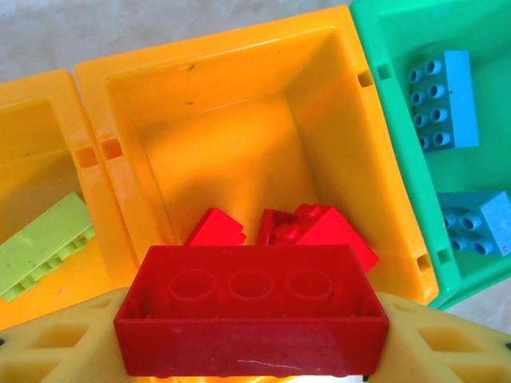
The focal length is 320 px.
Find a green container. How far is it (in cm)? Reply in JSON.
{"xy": [403, 32], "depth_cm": 17.2}
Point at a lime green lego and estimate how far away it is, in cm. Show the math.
Pixel: (30, 254)
Opposite edges: (25, 227), (56, 268)
Size in the image = √((56 − 25)² + (268 − 227)²) = 51 px
Real size ≈ 2.5 cm
Depth = focal length × real size ÷ size in the image = 320 × 2.5 ÷ 51 = 15.7 cm
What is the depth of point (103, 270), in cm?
18.7
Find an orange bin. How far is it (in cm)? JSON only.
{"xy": [243, 121], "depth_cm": 20.5}
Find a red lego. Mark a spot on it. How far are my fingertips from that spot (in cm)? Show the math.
Where the fingertips would meet: at (252, 308), depth ≈ 9.4 cm
Red lego: at (206, 310), depth ≈ 7.9 cm
Forward = object depth − fingertip depth = 7.9 − 9.4 = -1.5 cm
Right of the fingertips ≈ -1.2 cm
Down from the fingertips ≈ -0.5 cm
Distance = √(forward² + right² + down²) = √((-1.5)² + (-1.2)² + (-0.5)²) = 2.0 cm
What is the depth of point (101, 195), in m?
0.119
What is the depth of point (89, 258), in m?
0.185
